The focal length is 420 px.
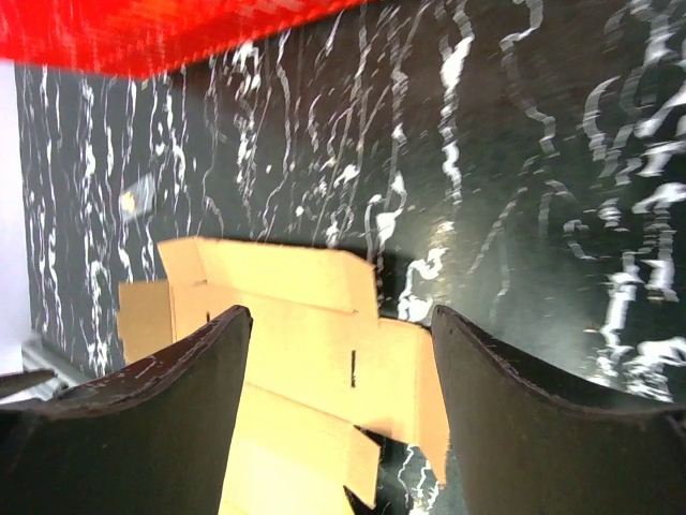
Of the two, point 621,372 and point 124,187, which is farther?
point 124,187

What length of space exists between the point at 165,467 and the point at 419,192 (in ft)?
0.76

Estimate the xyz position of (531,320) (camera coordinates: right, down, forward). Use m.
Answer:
(0.107, 0.034, 0.244)

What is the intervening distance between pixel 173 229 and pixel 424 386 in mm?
308

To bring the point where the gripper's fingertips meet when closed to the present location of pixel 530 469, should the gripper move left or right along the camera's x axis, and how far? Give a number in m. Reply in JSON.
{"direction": "right", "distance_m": 0.033}

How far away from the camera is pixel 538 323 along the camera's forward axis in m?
0.24

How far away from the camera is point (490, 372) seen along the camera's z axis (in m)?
0.09

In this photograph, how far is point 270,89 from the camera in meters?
0.34

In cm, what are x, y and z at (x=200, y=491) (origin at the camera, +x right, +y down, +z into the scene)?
(-3.4, 5.3, 9.6)

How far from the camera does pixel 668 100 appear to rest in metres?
0.20

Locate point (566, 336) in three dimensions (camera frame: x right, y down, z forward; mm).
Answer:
(123, 42, 234)

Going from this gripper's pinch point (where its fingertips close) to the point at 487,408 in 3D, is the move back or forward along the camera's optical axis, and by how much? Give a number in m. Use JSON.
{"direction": "back", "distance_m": 0.058}

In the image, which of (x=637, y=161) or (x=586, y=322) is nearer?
(x=637, y=161)

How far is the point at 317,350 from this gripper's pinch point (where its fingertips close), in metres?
0.20

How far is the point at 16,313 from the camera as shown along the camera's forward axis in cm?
71.6

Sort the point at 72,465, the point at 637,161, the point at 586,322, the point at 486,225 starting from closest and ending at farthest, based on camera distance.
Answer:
1. the point at 72,465
2. the point at 637,161
3. the point at 586,322
4. the point at 486,225

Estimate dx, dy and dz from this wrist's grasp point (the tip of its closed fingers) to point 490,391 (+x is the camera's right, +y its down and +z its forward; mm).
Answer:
(33, 8, -59)

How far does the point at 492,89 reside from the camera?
243 millimetres

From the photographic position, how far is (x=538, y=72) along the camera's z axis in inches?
8.96

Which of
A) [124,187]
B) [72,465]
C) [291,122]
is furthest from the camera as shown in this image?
[124,187]

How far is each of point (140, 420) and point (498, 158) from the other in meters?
0.23

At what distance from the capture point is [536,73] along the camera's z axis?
228mm

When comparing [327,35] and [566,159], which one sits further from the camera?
[327,35]

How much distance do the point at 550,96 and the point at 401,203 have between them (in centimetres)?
10.7

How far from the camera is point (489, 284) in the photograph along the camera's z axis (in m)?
0.26

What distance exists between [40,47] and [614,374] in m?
0.44

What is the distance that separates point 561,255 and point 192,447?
0.21m
